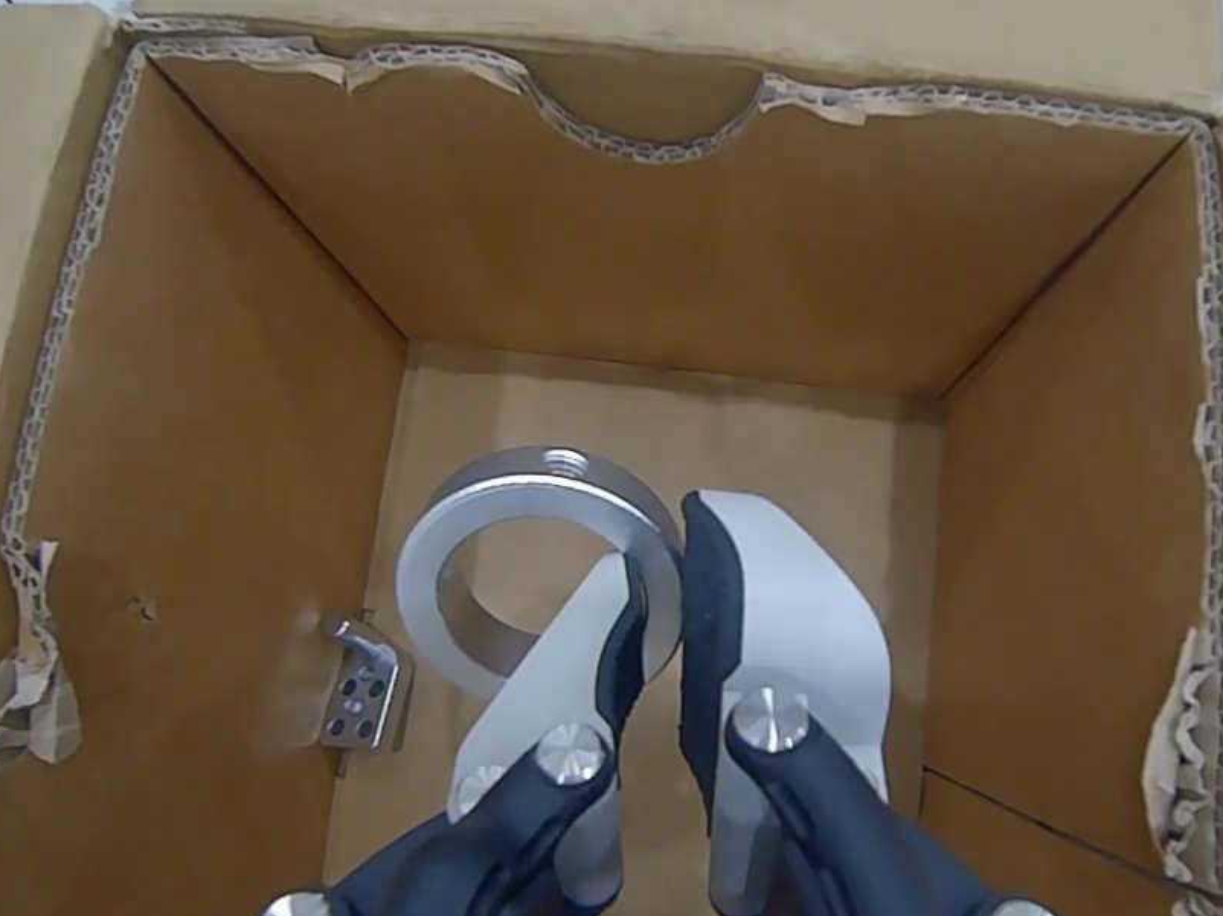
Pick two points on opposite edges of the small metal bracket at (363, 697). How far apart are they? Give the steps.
Physical size ≈ 4.3 cm
Edges: (360, 750), (368, 627)
Size in pixels = √((368 - 360)² + (750 - 627)²) = 123 px
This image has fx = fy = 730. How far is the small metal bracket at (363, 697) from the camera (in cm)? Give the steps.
Depth = focal length × physical size / size in pixels = 730 × 4.3 / 123 = 25.5 cm
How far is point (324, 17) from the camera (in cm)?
14.4
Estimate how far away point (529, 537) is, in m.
0.285
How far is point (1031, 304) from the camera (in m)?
0.205
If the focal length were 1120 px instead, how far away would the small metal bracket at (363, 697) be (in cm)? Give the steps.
Depth = focal length × physical size / size in pixels = 1120 × 4.3 / 123 = 39.2 cm
